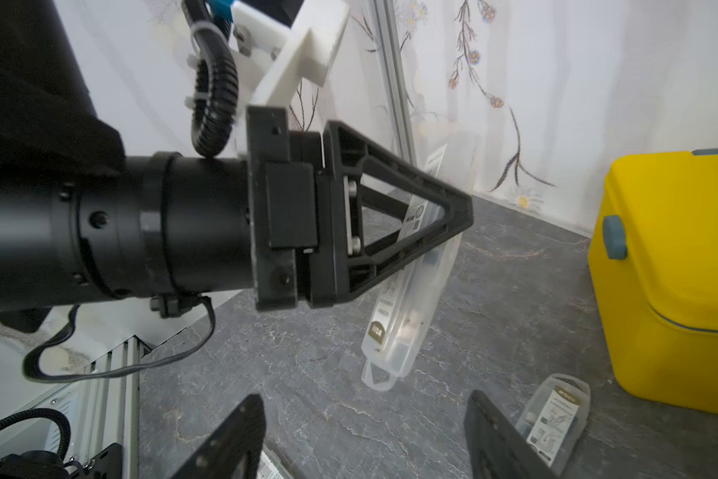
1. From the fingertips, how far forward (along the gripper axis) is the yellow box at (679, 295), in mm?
Close to 123 mm.
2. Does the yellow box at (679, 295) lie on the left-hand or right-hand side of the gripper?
Right, judging by the image.
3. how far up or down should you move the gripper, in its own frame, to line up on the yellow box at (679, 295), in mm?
Move 42 mm down.
